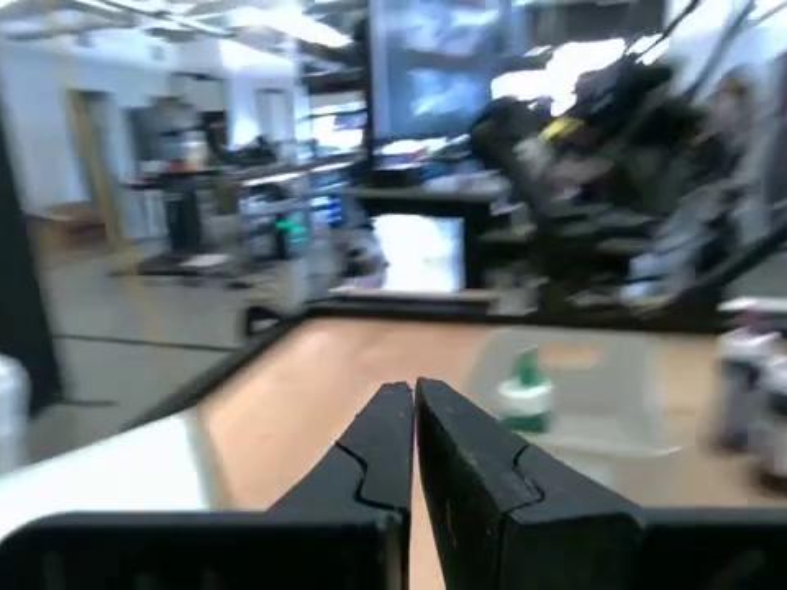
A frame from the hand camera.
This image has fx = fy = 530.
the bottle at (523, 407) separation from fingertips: 9.9 in
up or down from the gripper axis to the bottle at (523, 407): down
